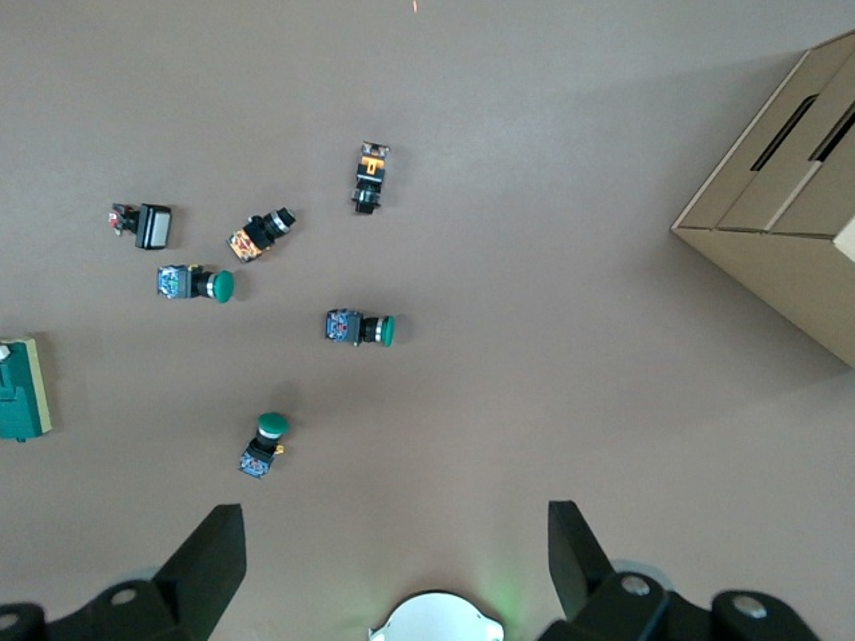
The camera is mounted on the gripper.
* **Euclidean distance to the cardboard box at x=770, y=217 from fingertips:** 0.449 m
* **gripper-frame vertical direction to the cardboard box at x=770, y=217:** up
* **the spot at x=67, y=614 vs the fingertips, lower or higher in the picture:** lower
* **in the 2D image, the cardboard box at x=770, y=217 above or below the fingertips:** above
